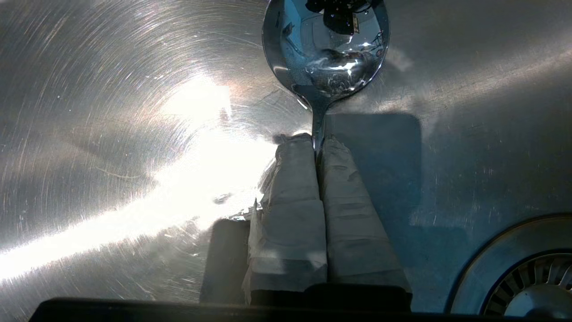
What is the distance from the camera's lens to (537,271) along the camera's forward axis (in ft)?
0.454

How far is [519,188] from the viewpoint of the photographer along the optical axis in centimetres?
13.9

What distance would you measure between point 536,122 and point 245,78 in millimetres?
143

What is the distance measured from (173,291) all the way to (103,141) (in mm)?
79

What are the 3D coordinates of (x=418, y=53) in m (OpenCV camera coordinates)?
(0.063, -0.053, 0.137)

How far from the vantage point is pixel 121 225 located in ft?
0.445

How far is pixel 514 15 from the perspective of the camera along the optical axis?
0.137 metres

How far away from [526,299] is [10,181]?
0.248 m

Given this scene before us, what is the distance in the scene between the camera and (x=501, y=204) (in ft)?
0.455

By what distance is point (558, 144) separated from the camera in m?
0.138

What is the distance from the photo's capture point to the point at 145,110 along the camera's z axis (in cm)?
13.6

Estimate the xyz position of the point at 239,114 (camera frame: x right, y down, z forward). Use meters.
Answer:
(-0.023, -0.023, 0.138)

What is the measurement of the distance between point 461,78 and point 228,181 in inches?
4.85

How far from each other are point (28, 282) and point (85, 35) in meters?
0.116

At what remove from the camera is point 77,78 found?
0.134 metres

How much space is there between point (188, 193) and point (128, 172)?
3.0cm

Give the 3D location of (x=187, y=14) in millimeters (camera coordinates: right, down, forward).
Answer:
(-48, -70, 136)

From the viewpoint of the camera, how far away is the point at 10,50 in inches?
4.99
